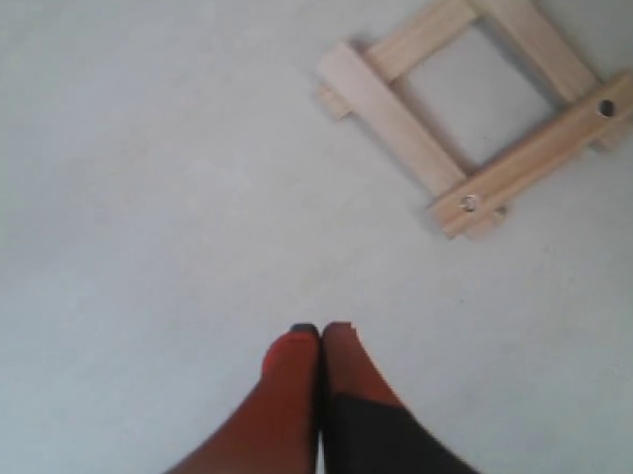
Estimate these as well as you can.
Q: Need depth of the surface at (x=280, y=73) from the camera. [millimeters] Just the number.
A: 251
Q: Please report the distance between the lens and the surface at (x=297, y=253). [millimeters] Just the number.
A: 256
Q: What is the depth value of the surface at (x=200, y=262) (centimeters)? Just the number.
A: 25.5
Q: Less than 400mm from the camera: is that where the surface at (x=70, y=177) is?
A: yes
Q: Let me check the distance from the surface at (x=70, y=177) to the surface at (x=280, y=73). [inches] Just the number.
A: 4.3
